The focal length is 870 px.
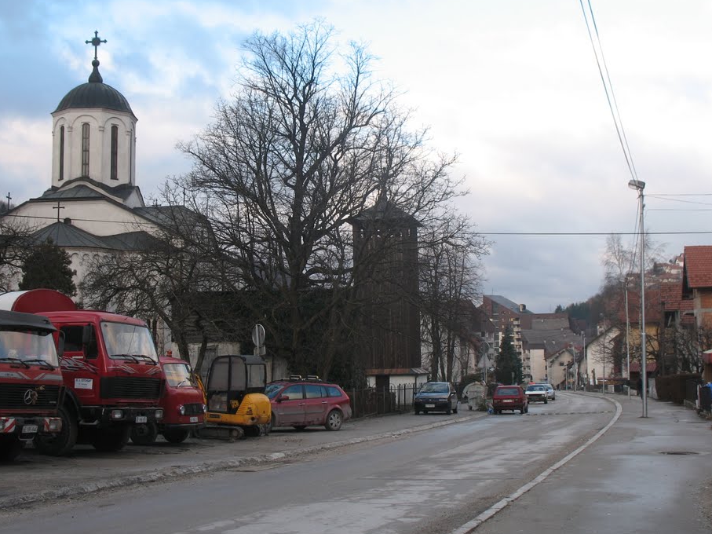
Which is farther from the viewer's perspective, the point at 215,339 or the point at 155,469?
the point at 215,339

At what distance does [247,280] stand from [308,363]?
4.71 m

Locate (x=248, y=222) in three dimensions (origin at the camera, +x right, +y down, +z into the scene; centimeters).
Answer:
(-435, -180, 3524)

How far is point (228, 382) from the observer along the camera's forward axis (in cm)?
2527

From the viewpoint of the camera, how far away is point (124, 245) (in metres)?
61.5

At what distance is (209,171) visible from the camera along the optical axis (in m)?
35.2

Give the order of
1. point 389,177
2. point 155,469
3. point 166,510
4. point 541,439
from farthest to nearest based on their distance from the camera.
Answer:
point 389,177 → point 541,439 → point 155,469 → point 166,510

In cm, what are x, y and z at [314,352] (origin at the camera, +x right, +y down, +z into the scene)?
(-175, 360, 3663)

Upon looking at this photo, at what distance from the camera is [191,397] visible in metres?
21.3

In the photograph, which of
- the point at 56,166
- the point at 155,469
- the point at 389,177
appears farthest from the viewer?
the point at 56,166

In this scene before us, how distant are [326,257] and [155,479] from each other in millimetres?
21594

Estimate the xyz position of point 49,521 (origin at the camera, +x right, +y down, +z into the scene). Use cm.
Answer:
(-364, 302, 1039)

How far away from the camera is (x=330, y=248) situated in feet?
119

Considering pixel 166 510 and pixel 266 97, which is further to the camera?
pixel 266 97

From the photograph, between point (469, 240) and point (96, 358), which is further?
point (469, 240)

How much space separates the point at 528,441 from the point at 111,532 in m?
15.8

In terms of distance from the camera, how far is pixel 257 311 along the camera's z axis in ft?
116

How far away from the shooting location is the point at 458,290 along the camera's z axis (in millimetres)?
44877

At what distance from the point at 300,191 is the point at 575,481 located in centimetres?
2267

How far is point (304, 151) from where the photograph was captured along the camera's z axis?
35.7m

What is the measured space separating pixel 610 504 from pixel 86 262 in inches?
2025

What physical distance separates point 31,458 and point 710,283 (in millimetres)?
46023

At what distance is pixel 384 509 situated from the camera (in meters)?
11.1
